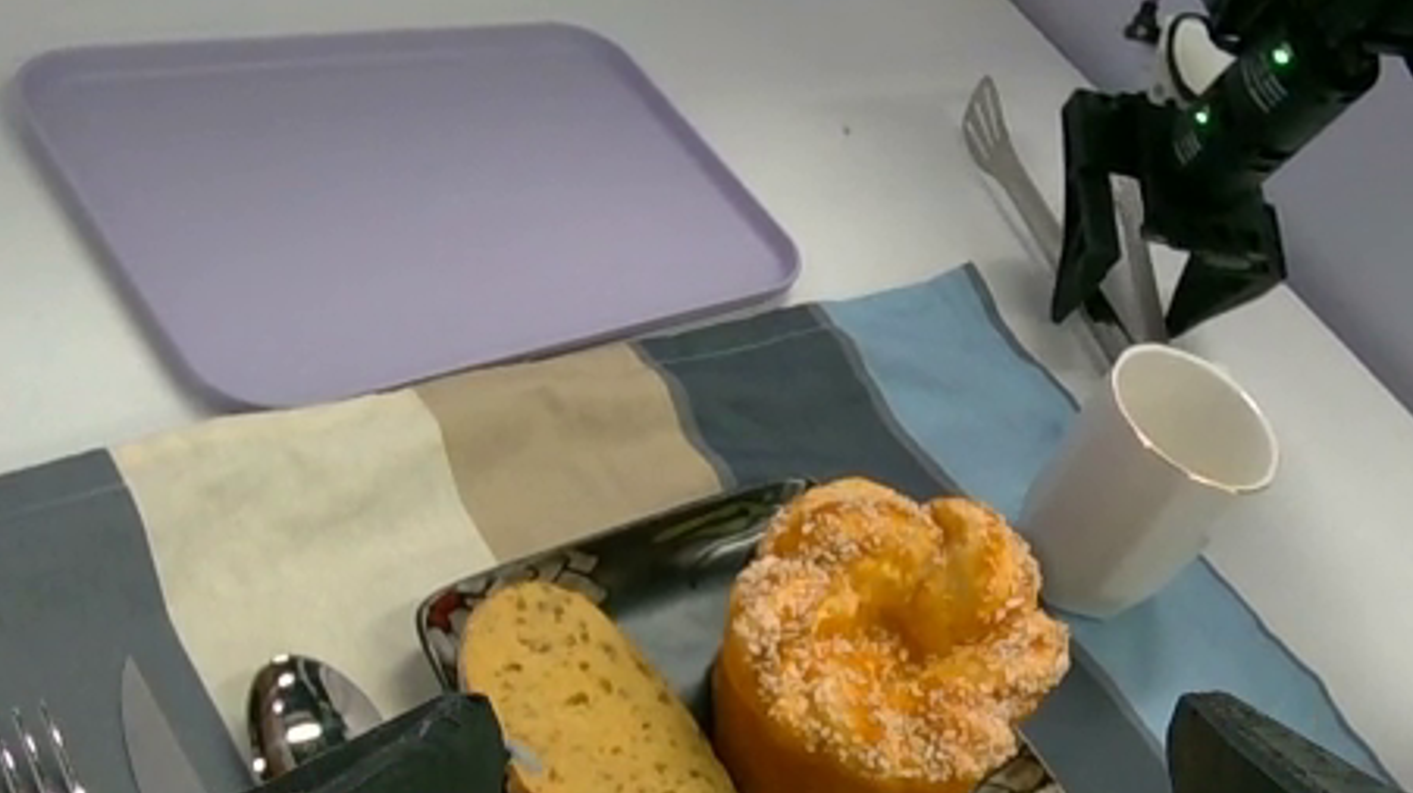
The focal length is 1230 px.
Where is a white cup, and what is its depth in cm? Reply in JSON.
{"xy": [1148, 477], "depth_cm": 49.7}
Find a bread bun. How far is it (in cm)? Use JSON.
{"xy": [885, 653], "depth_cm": 43.3}
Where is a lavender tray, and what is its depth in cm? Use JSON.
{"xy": [368, 189], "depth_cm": 56.2}
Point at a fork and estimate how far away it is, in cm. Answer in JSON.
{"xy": [17, 791], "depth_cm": 35.2}
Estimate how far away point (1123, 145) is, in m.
0.664
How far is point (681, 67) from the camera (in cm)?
72.9
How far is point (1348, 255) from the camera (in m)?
0.851
